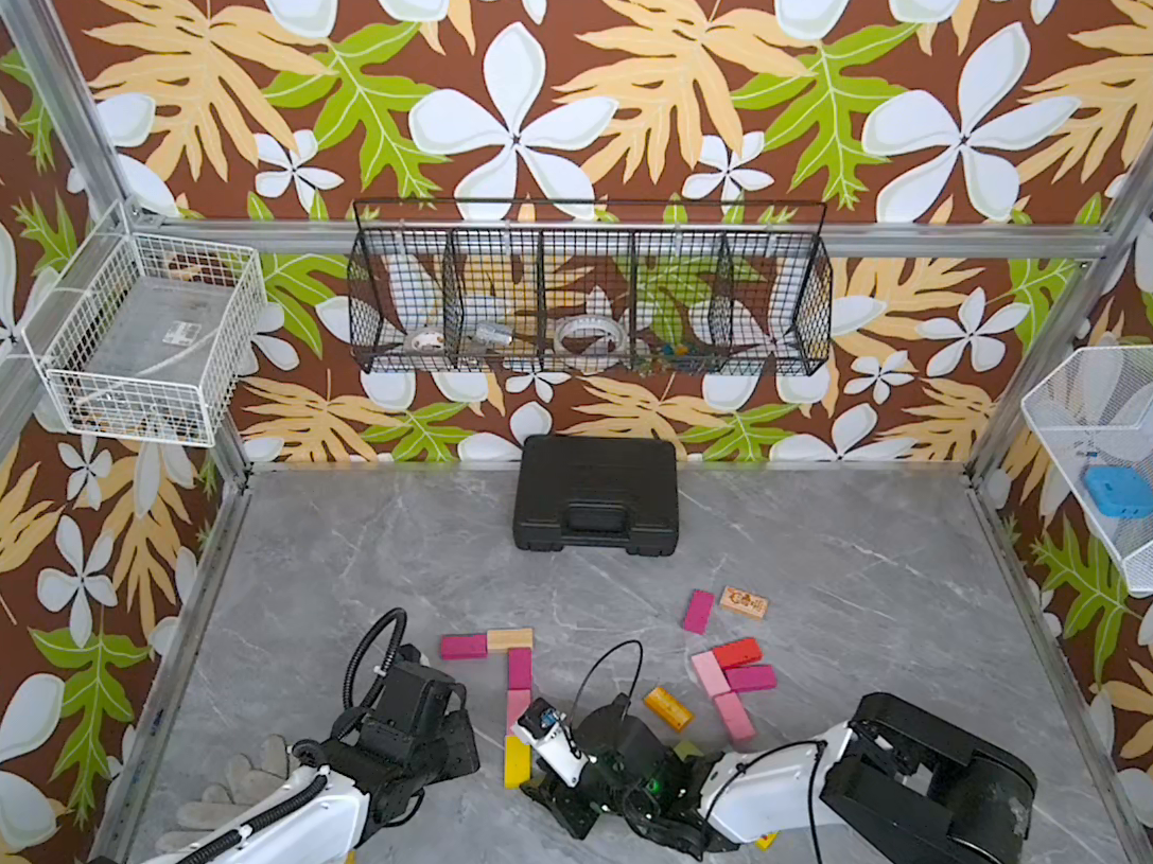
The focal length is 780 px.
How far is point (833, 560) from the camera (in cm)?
112.1
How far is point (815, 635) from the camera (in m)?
1.044
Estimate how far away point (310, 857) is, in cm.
56.3
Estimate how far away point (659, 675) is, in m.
1.000
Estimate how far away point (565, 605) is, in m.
1.070
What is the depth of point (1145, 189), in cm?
88.9
